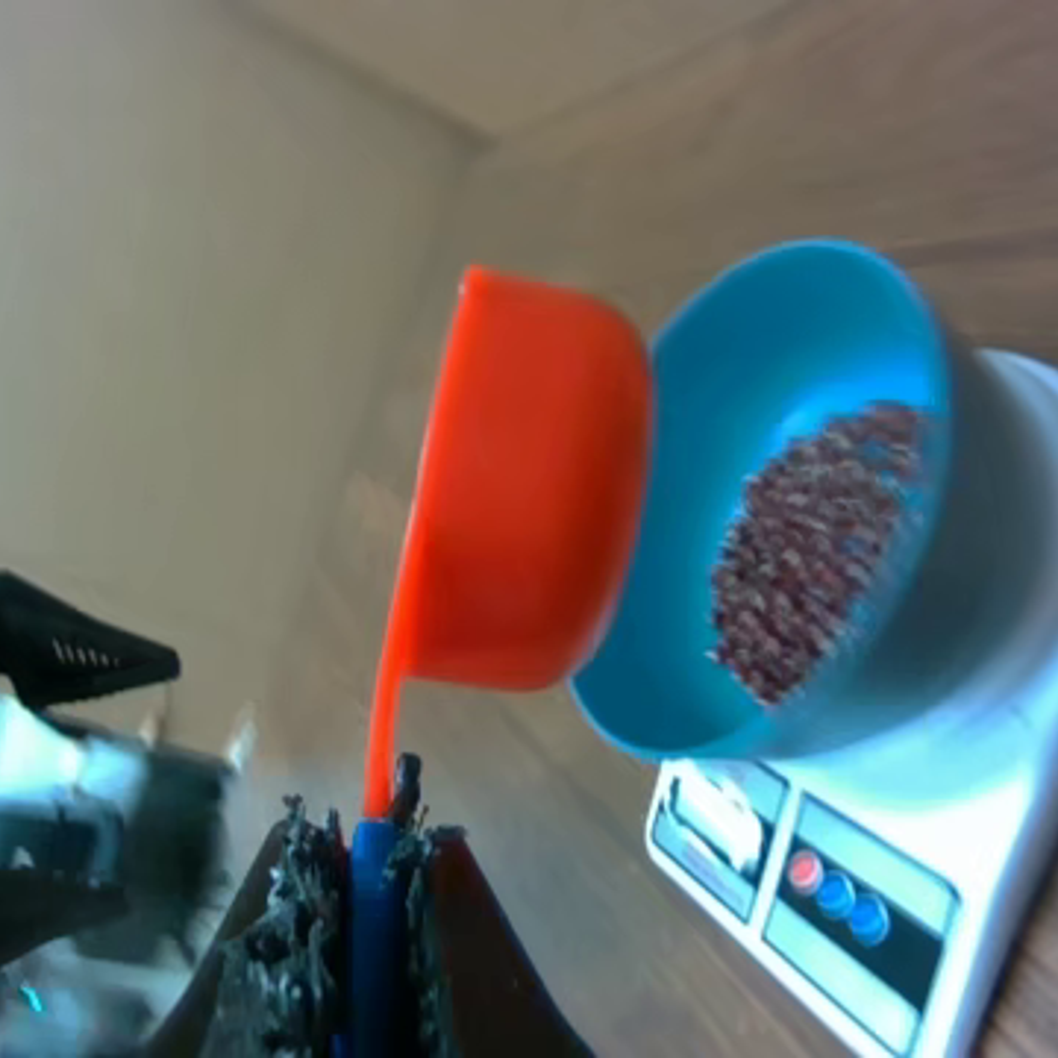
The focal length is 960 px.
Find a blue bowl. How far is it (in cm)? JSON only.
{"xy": [806, 339], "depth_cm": 32.8}
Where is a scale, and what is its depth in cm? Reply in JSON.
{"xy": [859, 853], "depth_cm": 29.8}
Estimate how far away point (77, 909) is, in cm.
30.1
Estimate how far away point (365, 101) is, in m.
0.980
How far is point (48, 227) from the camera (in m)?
0.923
